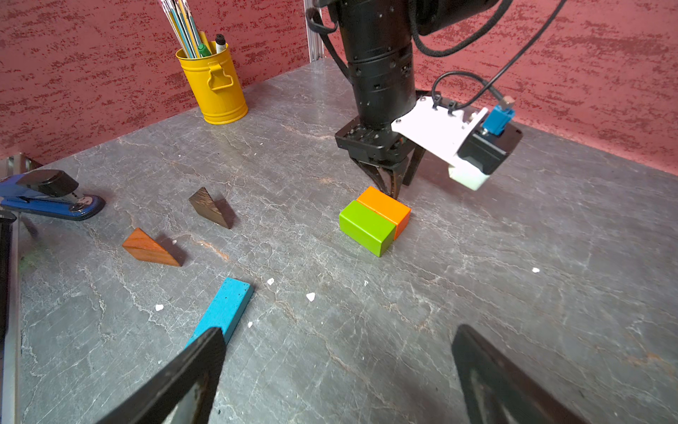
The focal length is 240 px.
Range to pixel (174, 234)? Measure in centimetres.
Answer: Pixel (174, 234) sits about 31.1 centimetres away.
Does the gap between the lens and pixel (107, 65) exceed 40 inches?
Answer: No.
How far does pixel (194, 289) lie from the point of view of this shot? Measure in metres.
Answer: Somewhere near 0.260 metres.
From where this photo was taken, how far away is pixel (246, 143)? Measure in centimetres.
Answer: Roughly 43.8 centimetres from the viewpoint.
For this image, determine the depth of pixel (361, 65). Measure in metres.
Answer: Approximately 0.199 metres.
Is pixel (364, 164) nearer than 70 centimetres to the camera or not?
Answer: Yes.
